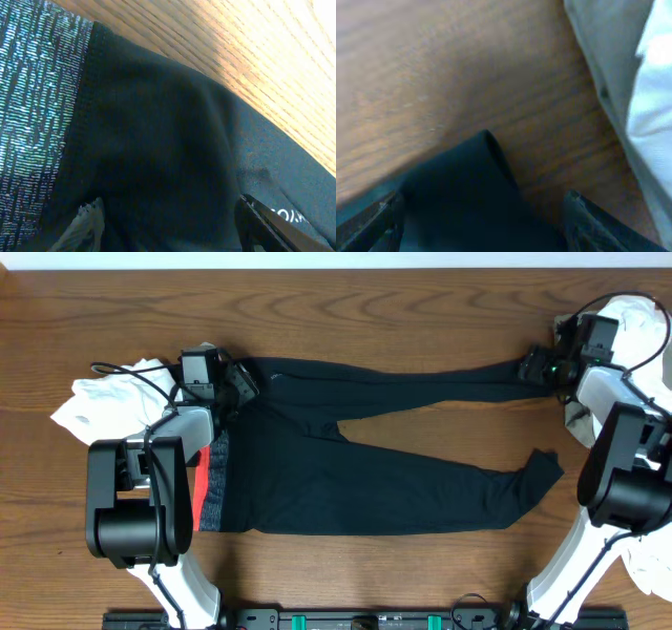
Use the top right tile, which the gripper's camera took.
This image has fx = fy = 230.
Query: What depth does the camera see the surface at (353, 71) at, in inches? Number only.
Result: 4.9
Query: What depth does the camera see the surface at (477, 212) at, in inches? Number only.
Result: 4.2
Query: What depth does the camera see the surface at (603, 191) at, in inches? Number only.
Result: 3.9
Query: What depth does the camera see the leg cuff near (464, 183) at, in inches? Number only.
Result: 4.2
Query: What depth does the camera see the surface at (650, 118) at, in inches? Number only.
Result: 2.8
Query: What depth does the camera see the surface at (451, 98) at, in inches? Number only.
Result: 4.5
